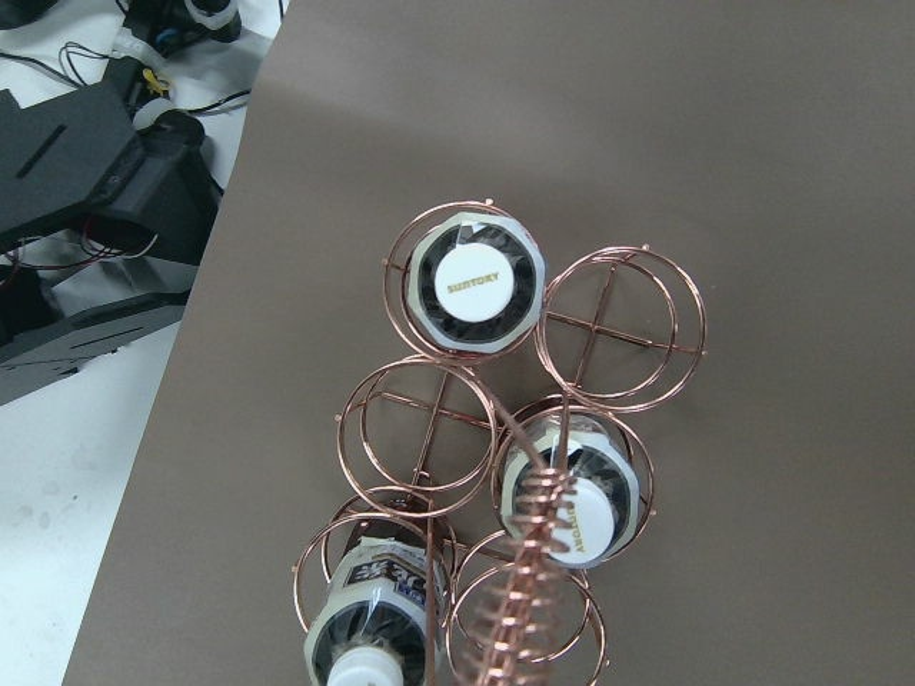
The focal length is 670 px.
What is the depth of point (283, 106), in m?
0.443
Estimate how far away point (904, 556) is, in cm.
44.1
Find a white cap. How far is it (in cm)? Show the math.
Pixel: (475, 277)
Edge pixels: (474, 243), (474, 322)
Size in pixels = 322 - 243 = 79 px
True size ~ 3.5 cm
Distance = focal length * true size / size in pixels = 670 * 3.5 / 79 = 29.7 cm
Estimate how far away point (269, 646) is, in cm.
46.3
